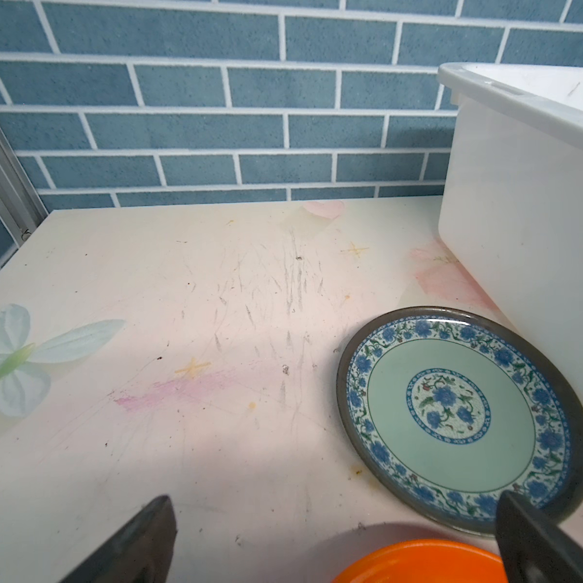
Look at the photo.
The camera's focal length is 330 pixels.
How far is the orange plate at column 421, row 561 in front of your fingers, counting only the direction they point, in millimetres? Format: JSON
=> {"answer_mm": 22}
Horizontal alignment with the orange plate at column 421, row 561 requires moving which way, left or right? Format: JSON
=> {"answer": "right"}
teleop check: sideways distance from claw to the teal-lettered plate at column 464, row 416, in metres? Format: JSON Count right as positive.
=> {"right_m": 0.086}
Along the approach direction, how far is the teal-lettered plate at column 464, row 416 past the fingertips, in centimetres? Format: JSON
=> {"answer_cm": 9.9}
